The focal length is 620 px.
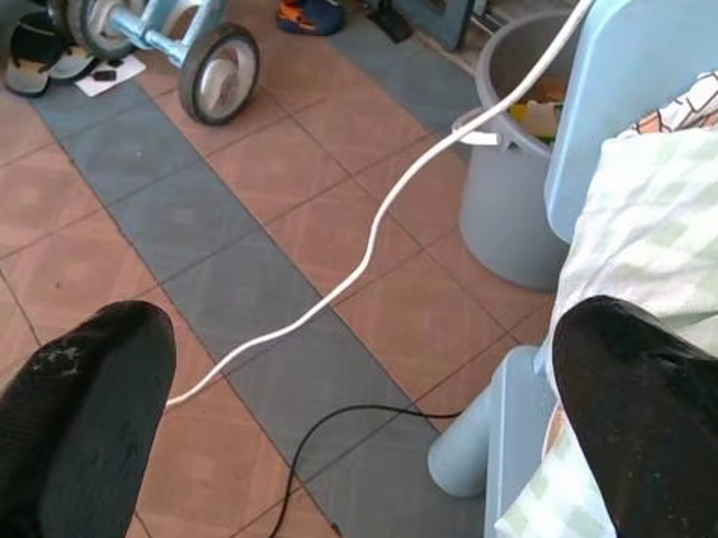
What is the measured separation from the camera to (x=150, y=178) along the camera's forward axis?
1.024 metres

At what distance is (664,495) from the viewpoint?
0.239ft

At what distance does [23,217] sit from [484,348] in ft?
2.492

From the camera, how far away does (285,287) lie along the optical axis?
932mm

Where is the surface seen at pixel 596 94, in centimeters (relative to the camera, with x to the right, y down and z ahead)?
(13.1, -9.6, 34.6)

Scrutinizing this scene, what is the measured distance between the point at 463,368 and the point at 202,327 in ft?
1.261

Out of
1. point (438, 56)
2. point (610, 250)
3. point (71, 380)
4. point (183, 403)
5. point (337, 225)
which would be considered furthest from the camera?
point (438, 56)

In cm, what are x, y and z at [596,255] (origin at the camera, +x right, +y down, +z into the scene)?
(11.6, -0.6, 30.5)

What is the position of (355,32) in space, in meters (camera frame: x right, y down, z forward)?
(-0.008, -0.471, 1.239)

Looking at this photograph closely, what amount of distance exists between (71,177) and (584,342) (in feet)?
3.517

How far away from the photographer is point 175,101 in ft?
3.671

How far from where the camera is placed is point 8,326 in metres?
0.869

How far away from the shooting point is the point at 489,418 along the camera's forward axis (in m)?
0.628

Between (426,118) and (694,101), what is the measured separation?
82.4 cm

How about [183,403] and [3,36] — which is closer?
[183,403]

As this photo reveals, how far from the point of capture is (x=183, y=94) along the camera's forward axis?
0.997 metres

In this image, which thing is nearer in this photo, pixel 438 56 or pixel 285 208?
pixel 285 208

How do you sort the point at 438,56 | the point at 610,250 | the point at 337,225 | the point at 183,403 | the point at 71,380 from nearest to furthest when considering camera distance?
the point at 71,380, the point at 610,250, the point at 183,403, the point at 337,225, the point at 438,56

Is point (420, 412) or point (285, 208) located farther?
point (285, 208)

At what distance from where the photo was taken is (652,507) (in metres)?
0.076

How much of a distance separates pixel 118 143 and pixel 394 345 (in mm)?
602

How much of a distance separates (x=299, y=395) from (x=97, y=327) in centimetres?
78.4

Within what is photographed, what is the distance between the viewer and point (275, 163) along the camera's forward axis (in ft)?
3.462
